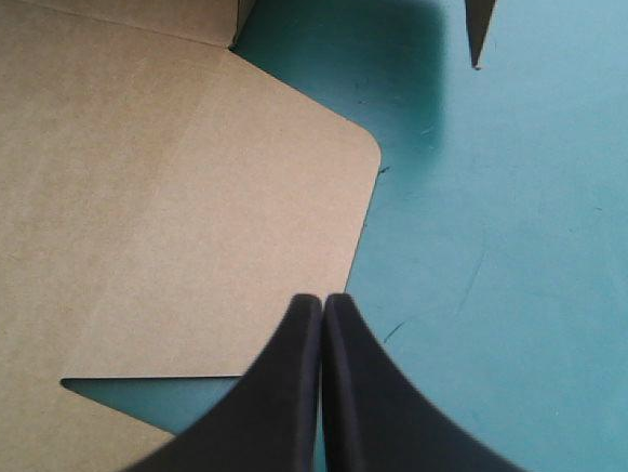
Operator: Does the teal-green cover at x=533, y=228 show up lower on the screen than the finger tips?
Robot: No
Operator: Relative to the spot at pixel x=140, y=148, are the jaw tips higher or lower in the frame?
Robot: Lower
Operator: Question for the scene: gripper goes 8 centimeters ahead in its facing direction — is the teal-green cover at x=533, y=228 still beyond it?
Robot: Yes
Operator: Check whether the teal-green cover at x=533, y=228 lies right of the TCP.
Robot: Yes
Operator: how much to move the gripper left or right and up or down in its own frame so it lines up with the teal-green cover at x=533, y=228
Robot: Right 9.8 centimeters, then down 3.0 centimeters
